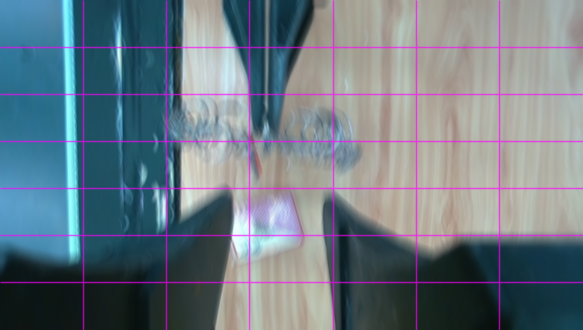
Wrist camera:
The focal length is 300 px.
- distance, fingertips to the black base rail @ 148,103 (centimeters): 29.3
